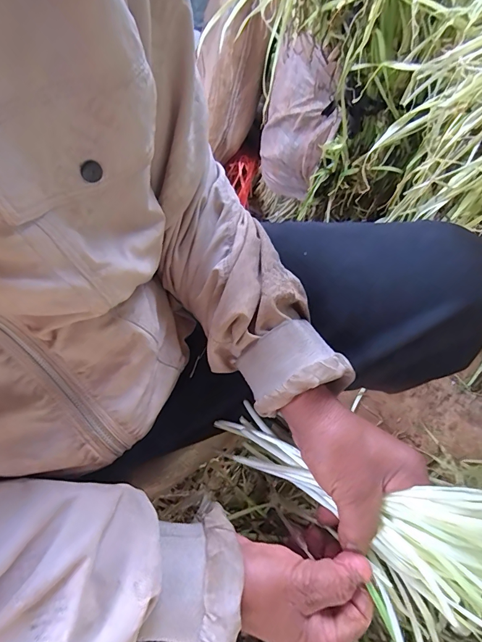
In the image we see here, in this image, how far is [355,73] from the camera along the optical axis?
0.582 metres

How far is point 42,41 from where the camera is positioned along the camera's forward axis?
6.84 inches

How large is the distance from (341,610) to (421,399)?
0.558 m

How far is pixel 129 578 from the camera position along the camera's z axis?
10.00 inches

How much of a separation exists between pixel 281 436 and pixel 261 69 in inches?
28.49

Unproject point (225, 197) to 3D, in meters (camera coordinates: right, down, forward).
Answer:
(-0.013, -0.109, 0.334)

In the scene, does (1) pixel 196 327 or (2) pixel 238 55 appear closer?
(1) pixel 196 327

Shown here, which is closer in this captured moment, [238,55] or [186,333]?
[186,333]

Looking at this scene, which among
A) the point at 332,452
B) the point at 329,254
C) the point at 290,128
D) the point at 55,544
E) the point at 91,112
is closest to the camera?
the point at 91,112

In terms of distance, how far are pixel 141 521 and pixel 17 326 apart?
16.7 cm

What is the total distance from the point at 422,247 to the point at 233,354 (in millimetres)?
191

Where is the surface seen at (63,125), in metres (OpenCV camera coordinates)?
(-0.091, -0.101, 0.196)

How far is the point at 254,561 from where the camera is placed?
27.6 cm

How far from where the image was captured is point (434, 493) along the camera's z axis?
0.289 metres

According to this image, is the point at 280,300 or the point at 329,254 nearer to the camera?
the point at 280,300

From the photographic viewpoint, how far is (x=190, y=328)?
38.0 cm

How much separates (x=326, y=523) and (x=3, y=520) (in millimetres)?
247

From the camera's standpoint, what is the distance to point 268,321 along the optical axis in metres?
0.312

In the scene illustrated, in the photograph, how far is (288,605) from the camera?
10.60 inches

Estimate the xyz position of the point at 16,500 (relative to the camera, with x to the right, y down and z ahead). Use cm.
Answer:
(-15.3, 12.3, 26.0)

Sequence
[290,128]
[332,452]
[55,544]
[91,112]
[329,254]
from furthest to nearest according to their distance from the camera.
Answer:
[290,128]
[329,254]
[332,452]
[55,544]
[91,112]

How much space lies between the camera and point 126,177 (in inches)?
9.18
